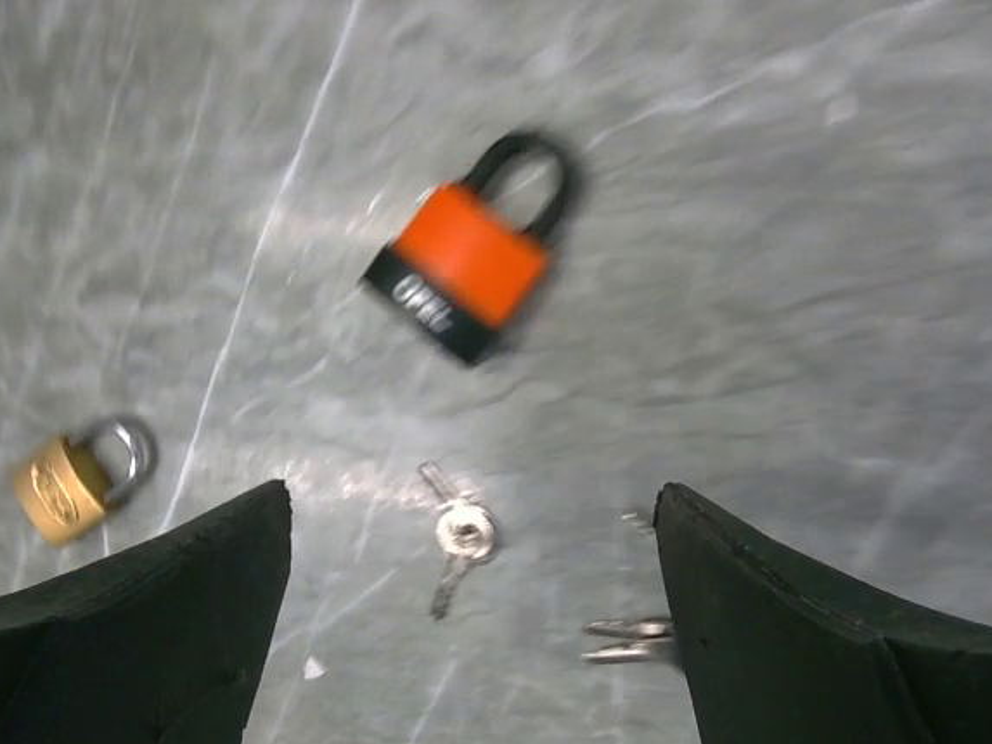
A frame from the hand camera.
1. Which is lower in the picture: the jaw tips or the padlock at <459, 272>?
the jaw tips
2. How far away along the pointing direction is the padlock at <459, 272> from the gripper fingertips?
0.083 metres
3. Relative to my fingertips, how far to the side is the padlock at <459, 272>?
left by 0.007 metres
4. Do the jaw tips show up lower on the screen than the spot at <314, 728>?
no
